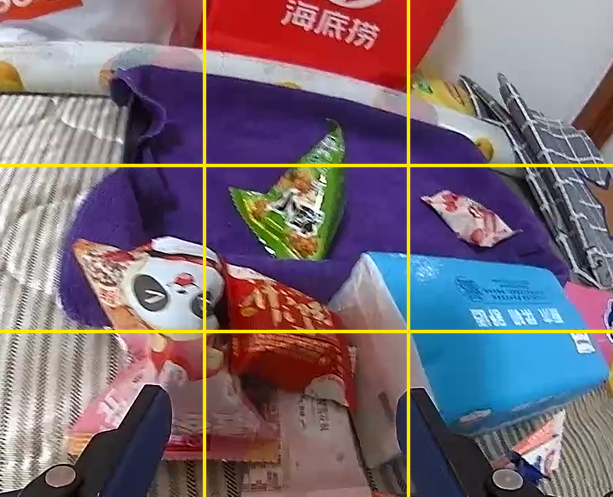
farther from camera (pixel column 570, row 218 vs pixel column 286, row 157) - pixel column 570, row 218
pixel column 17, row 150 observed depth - 237mm
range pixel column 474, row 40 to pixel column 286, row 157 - 404mm
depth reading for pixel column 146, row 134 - 251mm
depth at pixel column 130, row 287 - 134mm
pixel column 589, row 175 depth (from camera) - 542mm
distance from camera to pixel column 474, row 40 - 527mm
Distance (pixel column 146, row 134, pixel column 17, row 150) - 96mm
